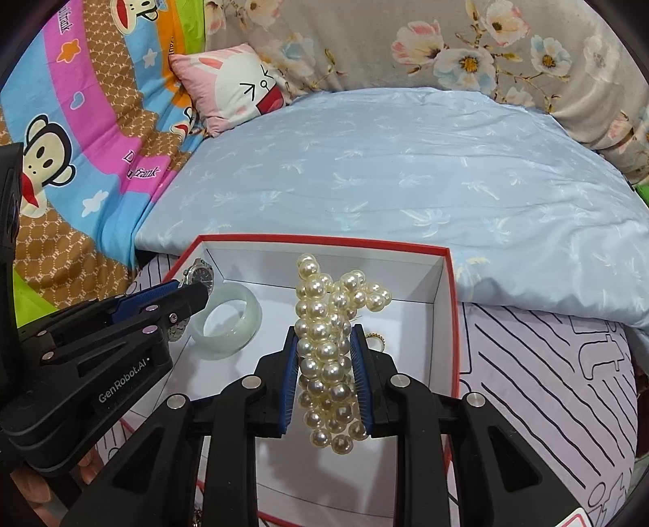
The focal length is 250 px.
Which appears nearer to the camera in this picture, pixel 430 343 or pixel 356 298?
pixel 356 298

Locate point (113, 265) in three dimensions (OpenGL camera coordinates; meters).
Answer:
(-0.353, 0.012, -0.307)

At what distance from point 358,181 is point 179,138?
481mm

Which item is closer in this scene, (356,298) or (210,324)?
(356,298)

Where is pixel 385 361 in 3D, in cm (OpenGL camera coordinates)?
(2.2, -3.3, -8.7)

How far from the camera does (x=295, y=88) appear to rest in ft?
2.547

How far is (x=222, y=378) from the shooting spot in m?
0.188

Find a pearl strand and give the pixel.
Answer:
(325, 353)

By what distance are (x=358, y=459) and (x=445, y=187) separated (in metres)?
0.293

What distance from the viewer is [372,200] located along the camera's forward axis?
0.266 meters

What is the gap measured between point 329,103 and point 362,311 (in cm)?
71.1

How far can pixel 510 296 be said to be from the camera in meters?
0.169

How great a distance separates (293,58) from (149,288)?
0.951m

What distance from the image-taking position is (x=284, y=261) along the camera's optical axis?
0.714ft

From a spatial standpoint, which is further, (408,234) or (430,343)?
(408,234)

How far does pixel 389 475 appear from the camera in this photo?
0.121 m

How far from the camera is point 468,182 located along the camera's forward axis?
0.273 m

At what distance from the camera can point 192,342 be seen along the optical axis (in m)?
0.215
